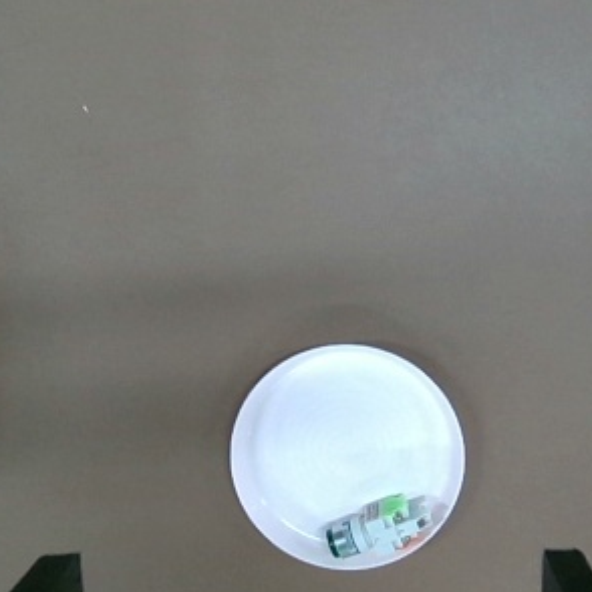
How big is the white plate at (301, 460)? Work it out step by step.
True size ~ 18.4 cm
Edge pixels: (230, 458), (466, 458)
Size in the image = 466 - 230 = 236 px
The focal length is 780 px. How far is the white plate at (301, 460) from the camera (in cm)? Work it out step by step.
Depth = focal length * true size / size in the image = 780 * 18.4 / 236 = 60.8 cm
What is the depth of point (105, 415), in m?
0.63
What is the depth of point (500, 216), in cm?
59.8
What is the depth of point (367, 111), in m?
0.59
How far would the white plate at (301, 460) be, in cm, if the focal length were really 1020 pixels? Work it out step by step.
Depth = focal length * true size / size in the image = 1020 * 18.4 / 236 = 79.5 cm
